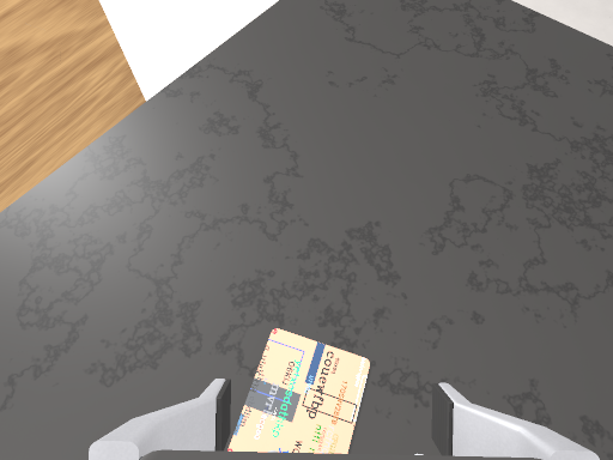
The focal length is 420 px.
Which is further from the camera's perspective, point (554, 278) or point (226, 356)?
point (554, 278)

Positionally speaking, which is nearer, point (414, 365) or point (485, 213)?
point (414, 365)

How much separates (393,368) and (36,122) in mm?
582

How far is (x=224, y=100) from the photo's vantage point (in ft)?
0.968

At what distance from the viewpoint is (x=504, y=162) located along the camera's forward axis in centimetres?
27.2

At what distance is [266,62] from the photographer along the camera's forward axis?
1.022ft

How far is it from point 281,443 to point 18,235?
0.193m

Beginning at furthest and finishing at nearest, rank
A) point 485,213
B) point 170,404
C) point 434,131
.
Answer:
1. point 434,131
2. point 485,213
3. point 170,404

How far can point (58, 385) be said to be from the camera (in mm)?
209

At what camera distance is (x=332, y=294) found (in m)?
0.232

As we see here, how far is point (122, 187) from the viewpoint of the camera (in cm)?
26.2

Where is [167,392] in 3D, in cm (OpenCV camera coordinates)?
(-7.0, 8.1, 20.8)

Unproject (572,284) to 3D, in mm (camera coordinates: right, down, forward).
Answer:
(150, 31, 235)

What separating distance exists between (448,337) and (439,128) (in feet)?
0.465

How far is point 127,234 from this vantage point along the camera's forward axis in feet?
0.811

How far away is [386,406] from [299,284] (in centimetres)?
7.7

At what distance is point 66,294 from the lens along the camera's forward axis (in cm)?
23.1
